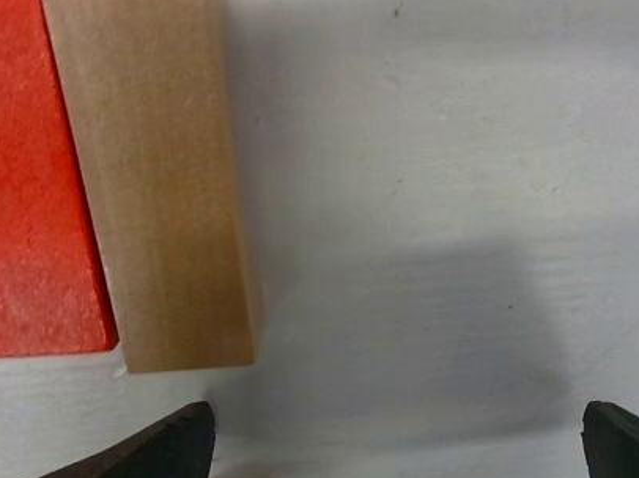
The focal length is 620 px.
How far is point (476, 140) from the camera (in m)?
0.133
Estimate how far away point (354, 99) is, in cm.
12.7
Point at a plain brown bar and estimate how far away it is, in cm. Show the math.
Location: (134, 10)
Edge pixels: (79, 161), (230, 143)
Span in pixels = sqrt((230 - 79)**2 + (161 - 143)**2) = 152 px
Physical span ~ 2.5 cm
Depth = focal length * physical span / span in pixels = 620 * 2.5 / 152 = 10.2 cm
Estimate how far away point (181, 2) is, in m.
0.095
